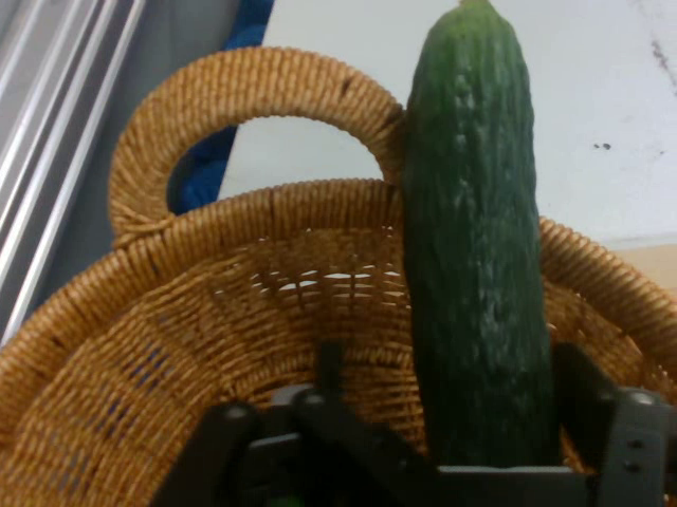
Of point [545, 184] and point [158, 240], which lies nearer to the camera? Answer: point [158, 240]
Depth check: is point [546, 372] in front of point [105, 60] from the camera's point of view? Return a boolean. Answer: True
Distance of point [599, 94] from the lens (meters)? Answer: Point [599, 94] sits about 0.339 m away.
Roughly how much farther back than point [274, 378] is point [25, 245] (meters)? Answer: Point [25, 245] sits 0.154 m further back.
